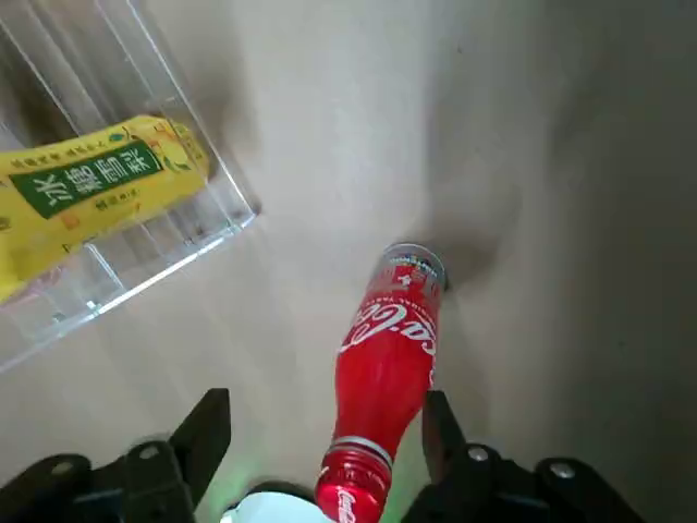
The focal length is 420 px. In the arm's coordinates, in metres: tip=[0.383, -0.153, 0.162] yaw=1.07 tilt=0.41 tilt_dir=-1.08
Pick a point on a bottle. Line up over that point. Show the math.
Bottle: at (387, 349)
Spot straight below the gripper: (397, 234)
Offset right in the image ≈ 0.014 m, ignoring height (the point only appears left of the landing spot because of the viewpoint)
Offset up in the image ≈ -0.014 m
Image right, in the arm's axes = (cos(yaw), sin(yaw)) = (cos(1.07), sin(1.07)) = (0.480, 0.877)
Image up, in the arm's axes = (-sin(yaw), cos(yaw)) = (-0.877, 0.480)
Move = offset right * image right + offset up * image up = 0.014 * (0.480, 0.877) + (-0.014) * (-0.877, 0.480) = (0.019, 0.006) m
Target = tip + move = (0.383, -0.153) + (0.019, 0.006) = (0.402, -0.147) m
Length of the move = sqrt(0.019^2 + 0.006^2) = 0.01992 m
Lined up already (within 0.02 m)? 0.01992 < 0.02, so yes
